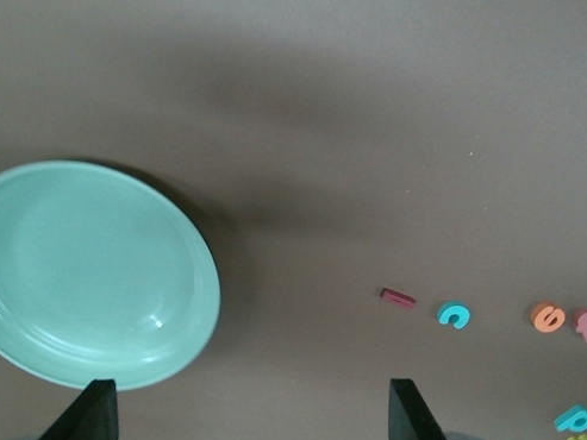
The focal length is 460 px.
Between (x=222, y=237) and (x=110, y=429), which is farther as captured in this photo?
(x=222, y=237)

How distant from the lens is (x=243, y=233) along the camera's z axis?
0.352 meters

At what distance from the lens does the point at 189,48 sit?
29.6 cm

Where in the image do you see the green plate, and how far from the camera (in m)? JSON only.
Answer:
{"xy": [77, 269], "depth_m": 0.354}

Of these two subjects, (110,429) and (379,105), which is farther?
(379,105)

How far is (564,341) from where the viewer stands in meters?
0.408

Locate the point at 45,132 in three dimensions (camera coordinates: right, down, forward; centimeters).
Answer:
(-17.3, -6.1, 31.5)

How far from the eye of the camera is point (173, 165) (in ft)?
1.076

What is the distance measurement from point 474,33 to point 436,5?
32mm

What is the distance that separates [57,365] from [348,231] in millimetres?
260

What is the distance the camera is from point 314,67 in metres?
0.304

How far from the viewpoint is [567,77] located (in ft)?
1.028

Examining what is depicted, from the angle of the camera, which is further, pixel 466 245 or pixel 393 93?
pixel 466 245

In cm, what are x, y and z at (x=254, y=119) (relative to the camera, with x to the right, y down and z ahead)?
(-2.7, -6.9, 31.7)

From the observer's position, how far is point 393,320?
391mm

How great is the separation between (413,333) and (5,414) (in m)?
0.380

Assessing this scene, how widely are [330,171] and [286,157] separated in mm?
34

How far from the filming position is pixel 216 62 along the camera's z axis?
0.986ft
